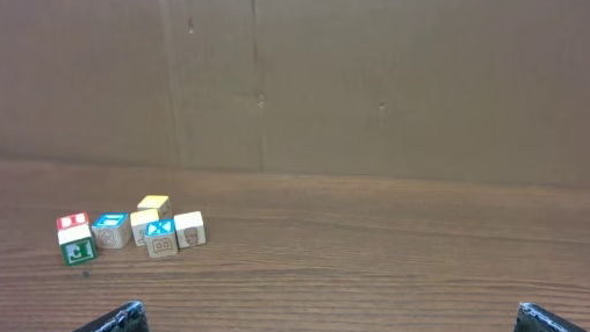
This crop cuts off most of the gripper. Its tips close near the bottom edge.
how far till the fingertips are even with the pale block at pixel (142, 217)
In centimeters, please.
approx. 31.5 cm
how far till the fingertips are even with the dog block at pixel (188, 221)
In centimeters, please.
approx. 31.1 cm
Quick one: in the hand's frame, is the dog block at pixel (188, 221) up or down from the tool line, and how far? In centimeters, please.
down: 15.0 cm
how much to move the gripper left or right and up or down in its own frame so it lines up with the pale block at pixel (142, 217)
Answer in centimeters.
left: 22.3 cm, down: 14.8 cm
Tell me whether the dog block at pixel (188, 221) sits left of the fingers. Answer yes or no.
yes
